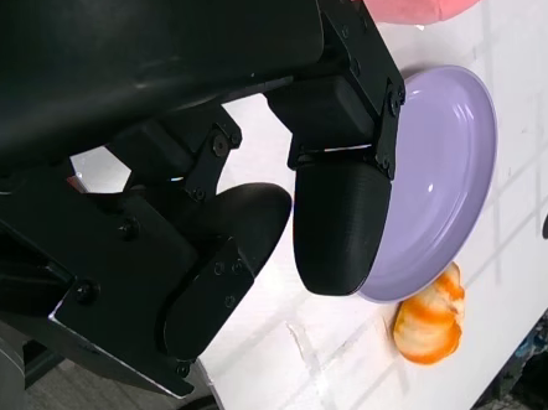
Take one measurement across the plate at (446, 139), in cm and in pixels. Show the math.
True span ≈ 20.3 cm
Edge pixels: (412, 294), (462, 69)
Apparent span = √((462 - 412)² + (294 - 69)²) = 230 px
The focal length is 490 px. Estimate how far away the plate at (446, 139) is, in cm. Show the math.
Distance = focal length · true span / apparent span = 490 · 20.3 / 230 = 43.2 cm
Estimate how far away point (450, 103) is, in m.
0.423
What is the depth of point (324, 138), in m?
0.130
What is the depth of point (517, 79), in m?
0.495
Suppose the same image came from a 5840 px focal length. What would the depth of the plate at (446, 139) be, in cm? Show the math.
Distance = focal length · true span / apparent span = 5840 · 20.3 / 230 = 515.4 cm
